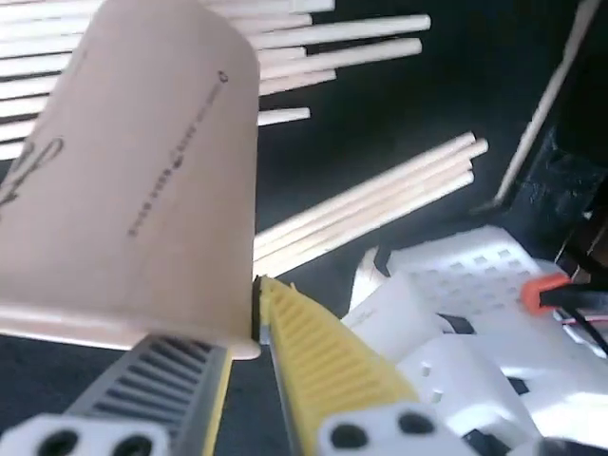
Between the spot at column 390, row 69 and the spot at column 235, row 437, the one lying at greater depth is the spot at column 235, row 437.
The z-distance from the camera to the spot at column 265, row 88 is 0.180 m.
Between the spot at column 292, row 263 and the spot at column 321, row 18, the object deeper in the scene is the spot at column 292, row 263.
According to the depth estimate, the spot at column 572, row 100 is 0.184 m from the camera.
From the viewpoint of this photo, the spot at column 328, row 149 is 0.192 m away.
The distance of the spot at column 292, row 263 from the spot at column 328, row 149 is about 0.061 m.
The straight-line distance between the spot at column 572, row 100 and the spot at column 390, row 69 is 0.080 m.
